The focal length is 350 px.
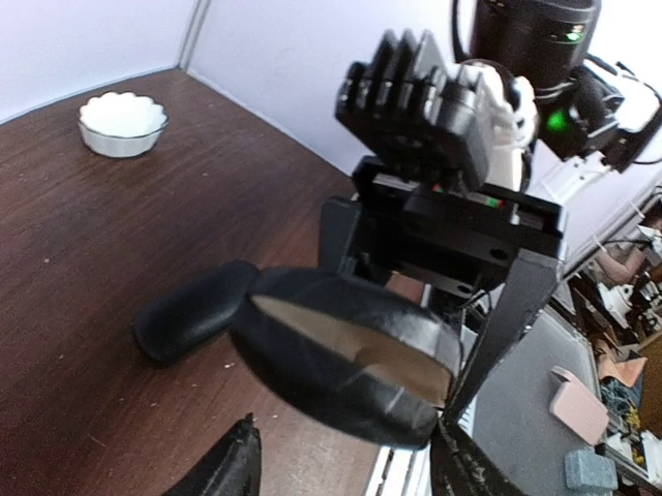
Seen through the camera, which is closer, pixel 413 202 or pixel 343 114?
pixel 343 114

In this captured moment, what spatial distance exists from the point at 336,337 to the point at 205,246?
0.371 meters

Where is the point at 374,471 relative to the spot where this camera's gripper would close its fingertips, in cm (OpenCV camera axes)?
(3.6, 17.3, 22.8)

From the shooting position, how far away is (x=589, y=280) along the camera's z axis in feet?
3.569

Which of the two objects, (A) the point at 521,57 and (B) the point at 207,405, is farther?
(B) the point at 207,405

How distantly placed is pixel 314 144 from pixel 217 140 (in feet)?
0.781

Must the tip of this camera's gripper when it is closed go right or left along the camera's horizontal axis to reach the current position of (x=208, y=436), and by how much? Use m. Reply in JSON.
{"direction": "left", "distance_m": 0.119}

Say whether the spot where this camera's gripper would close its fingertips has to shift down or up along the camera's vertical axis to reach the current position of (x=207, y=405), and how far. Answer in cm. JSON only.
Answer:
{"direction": "down", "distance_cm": 8.4}

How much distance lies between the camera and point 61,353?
0.790 ft

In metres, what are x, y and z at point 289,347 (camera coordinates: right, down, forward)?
(-0.012, 0.020, 0.077)

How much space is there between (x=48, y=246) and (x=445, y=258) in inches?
15.46

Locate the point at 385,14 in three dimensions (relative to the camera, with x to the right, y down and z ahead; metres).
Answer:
(0.085, -0.459, 0.544)

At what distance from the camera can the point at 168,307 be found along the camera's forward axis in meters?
0.299

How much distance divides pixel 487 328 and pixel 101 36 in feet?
2.383

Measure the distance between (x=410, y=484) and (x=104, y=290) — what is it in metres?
0.387

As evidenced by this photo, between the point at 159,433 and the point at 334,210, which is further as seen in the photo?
the point at 159,433

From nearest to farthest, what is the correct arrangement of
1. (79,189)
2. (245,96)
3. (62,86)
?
(79,189) < (62,86) < (245,96)

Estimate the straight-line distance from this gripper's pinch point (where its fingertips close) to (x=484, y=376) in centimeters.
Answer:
5.7

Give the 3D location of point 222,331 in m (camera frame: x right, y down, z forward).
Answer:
(-0.116, 0.072, 0.328)

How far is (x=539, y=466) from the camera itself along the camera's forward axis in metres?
0.418

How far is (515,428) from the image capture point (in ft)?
1.480

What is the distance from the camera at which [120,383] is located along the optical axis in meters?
0.258

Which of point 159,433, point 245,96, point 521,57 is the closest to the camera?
point 521,57

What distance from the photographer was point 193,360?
311 mm

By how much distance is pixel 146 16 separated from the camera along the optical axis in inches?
19.84

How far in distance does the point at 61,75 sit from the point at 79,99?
0.060m

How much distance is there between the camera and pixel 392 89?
7.0 cm
